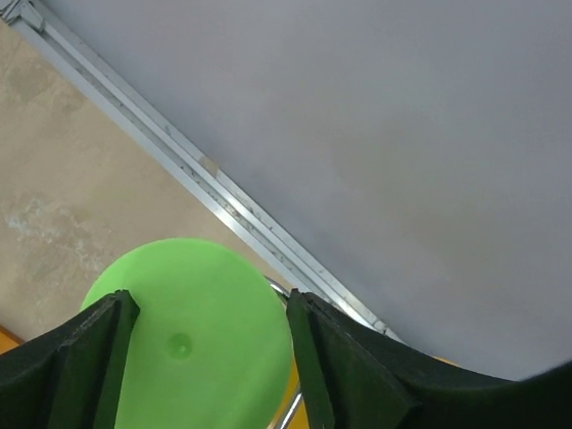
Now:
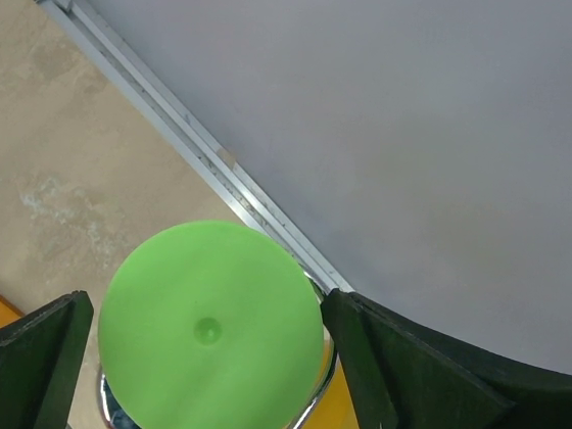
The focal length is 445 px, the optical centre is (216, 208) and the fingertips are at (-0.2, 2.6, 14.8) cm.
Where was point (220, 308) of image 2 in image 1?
[191, 322]
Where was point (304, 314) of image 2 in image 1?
[270, 320]
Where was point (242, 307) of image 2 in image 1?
[212, 320]
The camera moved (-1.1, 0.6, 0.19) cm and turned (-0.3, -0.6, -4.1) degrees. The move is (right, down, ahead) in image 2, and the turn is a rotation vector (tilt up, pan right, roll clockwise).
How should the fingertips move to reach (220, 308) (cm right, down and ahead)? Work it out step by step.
Match in image 1: (191, 322)
Lens distortion: small
Corrected for the turn = (191, 322) rotated by (0.3, 0.6, 4.1) degrees = (188, 318)
Shift in x = 188 - 220 = -32 px
Pixels from centre = 188 - 216 = -28 px
Depth = (focal length · move right - pixels from centre · move ahead) / shift = (445 · (-1.1) - (-28) · 0.19) / (-32) = (-489.5 - (-5.32)) / (-32) = -484.18 / (-32) = 15.1 cm
Right of the camera = (x - centre x) · depth / focal length = (220 - 216) · 15.1 / 445 = 0.1 cm
Down from the camera = (y - centre y) · depth / focal length = (308 - 208) · 15.1 / 445 = 3.4 cm
From the fingertips = (right, down, depth) - fingertips = (0.1, 3.4, 15.1) - (-0.2, 2.6, 14.8) = (0.3, 0.8, 0.3) cm
Is that point where the fingertips would close? yes
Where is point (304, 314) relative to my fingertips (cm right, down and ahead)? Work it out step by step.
Match in image 1: (270, 320)
Lens distortion: small
Corrected for the turn = (270, 320) rotated by (0.3, 0.6, 4.1) degrees = (267, 321)
Shift in x = 267 - 304 = -37 px
Pixels from centre = 267 - 216 = 51 px
Depth = (focal length · move right - pixels from centre · move ahead) / shift = (445 · (-1.1) - 51 · 0.19) / (-37) = (-489.5 - 9.69) / (-37) = -499.19 / (-37) = 13.5 cm
Right of the camera = (x - centre x) · depth / focal length = (304 - 216) · 13.5 / 445 = 2.7 cm
Down from the camera = (y - centre y) · depth / focal length = (314 - 208) · 13.5 / 445 = 3.2 cm
From the fingertips = (right, down, depth) - fingertips = (2.7, 3.2, 13.5) - (-0.2, 2.6, 14.8) = (2.9, 0.6, -1.3) cm
Is that point where the fingertips would close? maybe
